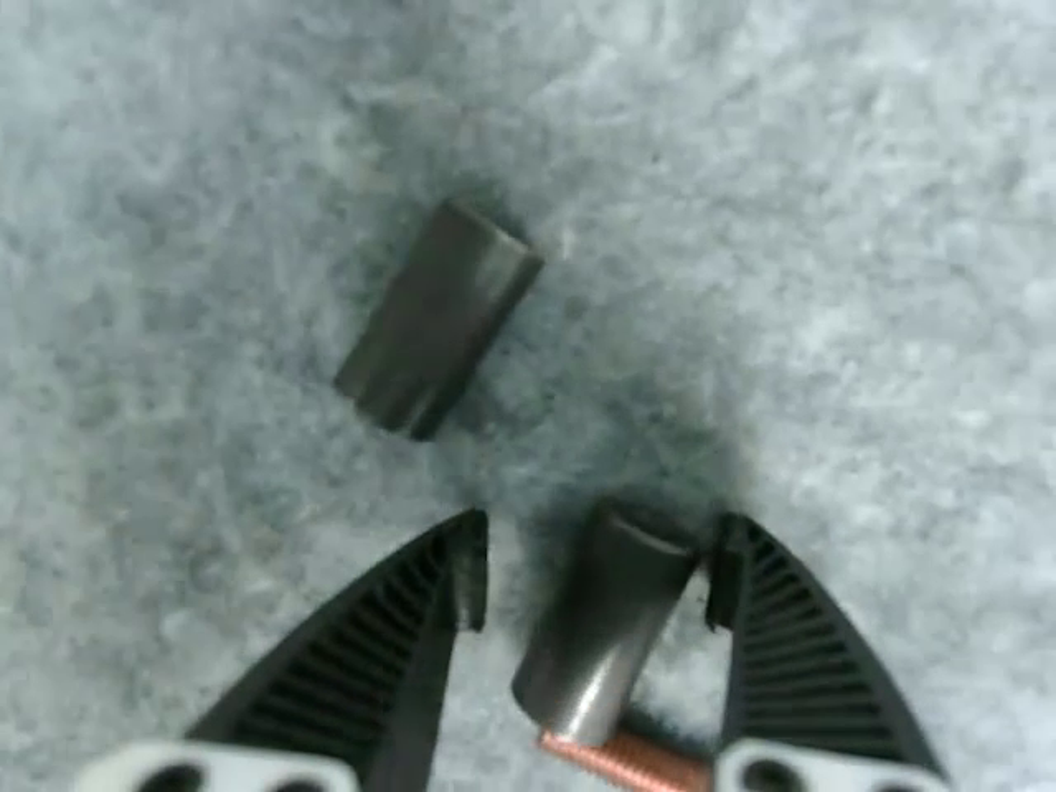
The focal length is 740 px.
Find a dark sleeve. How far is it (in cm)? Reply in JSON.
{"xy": [603, 619], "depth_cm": 10.7}
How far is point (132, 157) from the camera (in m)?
0.118
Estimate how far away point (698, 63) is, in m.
0.108
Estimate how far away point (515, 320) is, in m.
0.115
